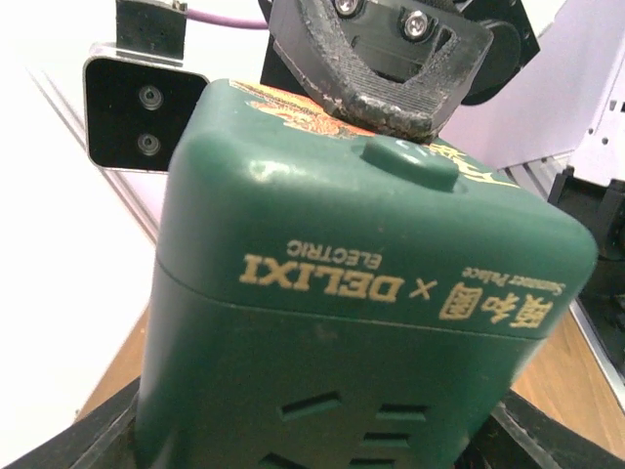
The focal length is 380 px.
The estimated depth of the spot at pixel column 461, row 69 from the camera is 0.092 m.
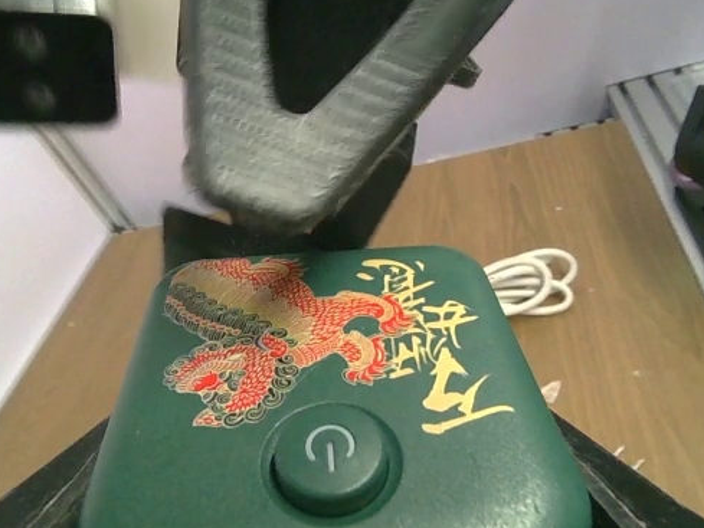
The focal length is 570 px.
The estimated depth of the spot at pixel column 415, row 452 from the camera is 0.064 m.
